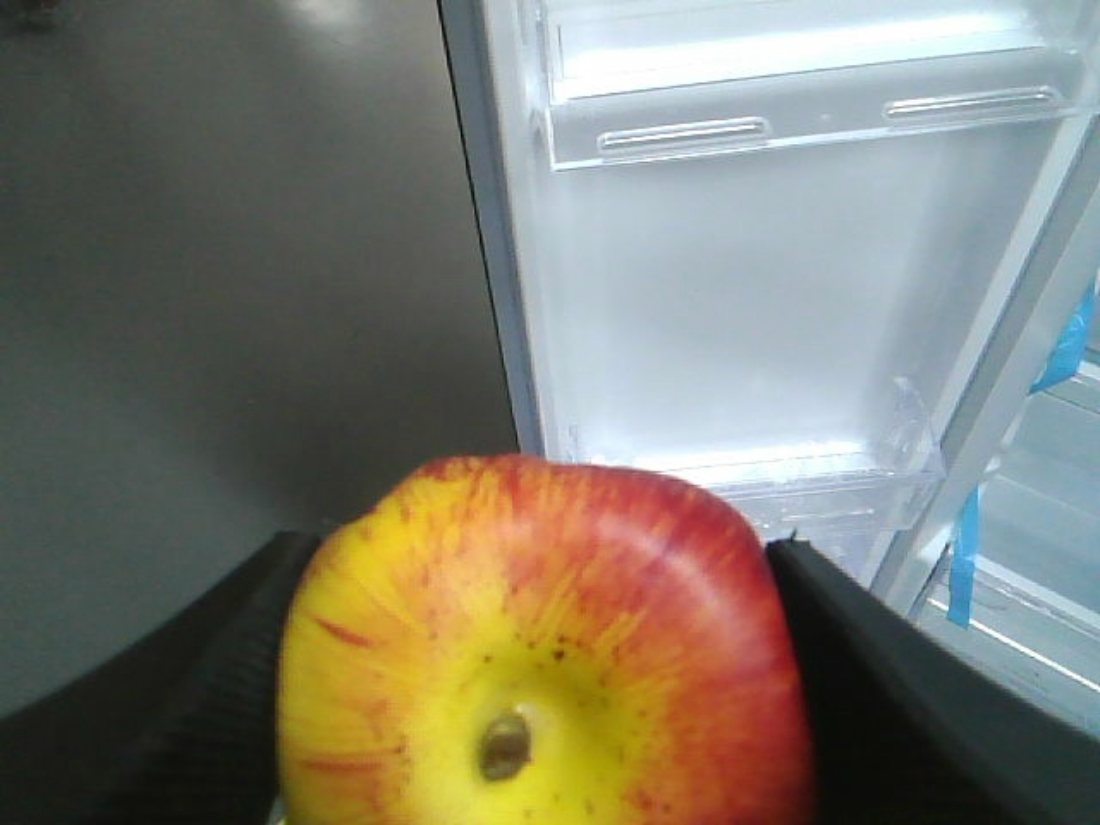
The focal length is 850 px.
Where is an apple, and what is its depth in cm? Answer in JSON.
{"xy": [540, 643], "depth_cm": 9.4}
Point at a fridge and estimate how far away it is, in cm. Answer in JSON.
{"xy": [793, 231], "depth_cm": 55.0}
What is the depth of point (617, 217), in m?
0.522
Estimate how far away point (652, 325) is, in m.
0.599
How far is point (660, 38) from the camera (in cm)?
43.6
